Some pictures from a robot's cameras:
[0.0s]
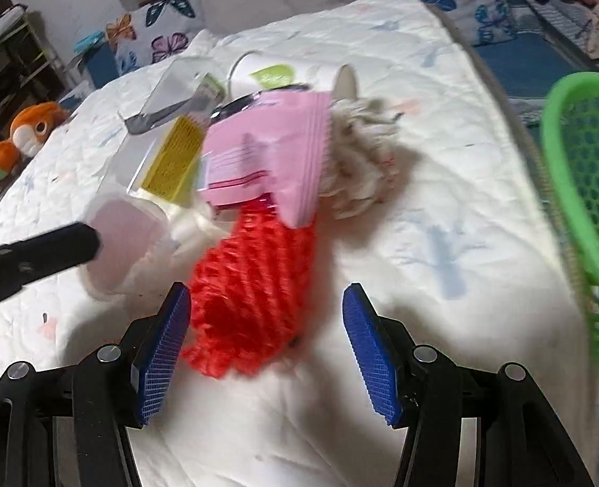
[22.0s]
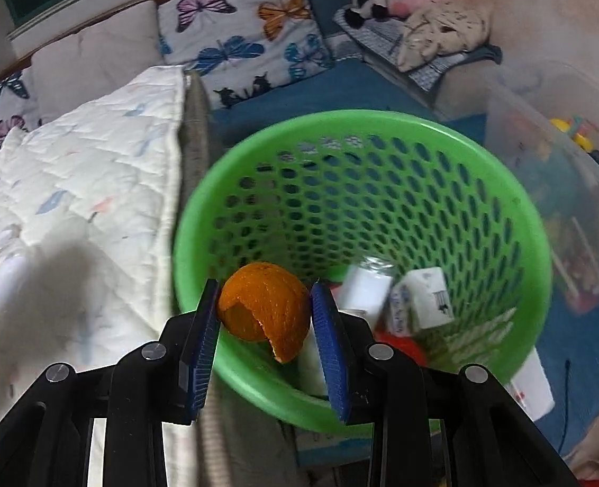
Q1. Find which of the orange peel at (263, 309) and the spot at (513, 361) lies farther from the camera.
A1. The spot at (513, 361).

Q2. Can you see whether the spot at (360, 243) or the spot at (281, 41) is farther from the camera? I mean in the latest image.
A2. The spot at (281, 41).

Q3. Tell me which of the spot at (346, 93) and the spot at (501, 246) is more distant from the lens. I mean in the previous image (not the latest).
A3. The spot at (346, 93).

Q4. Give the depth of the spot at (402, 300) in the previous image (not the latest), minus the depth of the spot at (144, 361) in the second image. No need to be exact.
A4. 8 centimeters.

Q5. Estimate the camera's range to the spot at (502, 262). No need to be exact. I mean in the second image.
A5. 24 centimeters.

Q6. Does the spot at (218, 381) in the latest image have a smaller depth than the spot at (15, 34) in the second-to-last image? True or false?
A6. True.

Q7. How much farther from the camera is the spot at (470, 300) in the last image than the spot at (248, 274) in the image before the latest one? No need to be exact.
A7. 15 centimeters.

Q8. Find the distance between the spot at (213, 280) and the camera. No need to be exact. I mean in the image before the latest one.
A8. 14 centimeters.

